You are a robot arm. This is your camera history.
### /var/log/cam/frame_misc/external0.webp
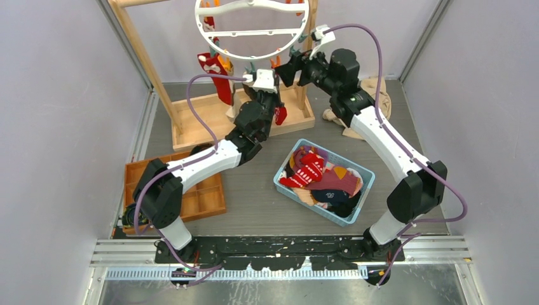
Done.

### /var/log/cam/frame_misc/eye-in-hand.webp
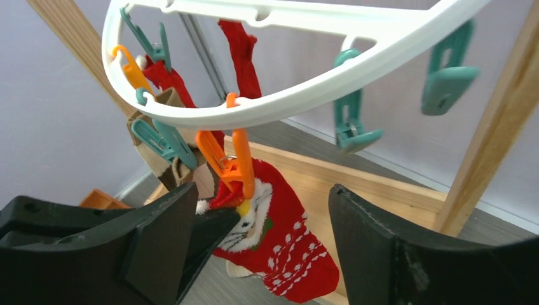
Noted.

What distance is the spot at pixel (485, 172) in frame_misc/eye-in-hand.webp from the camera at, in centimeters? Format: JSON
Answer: {"result_cm": 20.6}
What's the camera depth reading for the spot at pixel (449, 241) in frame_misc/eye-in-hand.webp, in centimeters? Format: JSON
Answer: {"result_cm": 7.3}
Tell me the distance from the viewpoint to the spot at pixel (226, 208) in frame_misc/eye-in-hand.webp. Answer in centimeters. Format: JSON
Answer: {"result_cm": 18.7}
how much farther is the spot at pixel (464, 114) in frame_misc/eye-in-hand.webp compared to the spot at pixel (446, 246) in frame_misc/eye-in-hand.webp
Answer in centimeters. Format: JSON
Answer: {"result_cm": 33.9}
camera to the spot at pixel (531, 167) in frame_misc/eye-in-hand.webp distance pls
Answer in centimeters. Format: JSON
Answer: {"result_cm": 38.9}
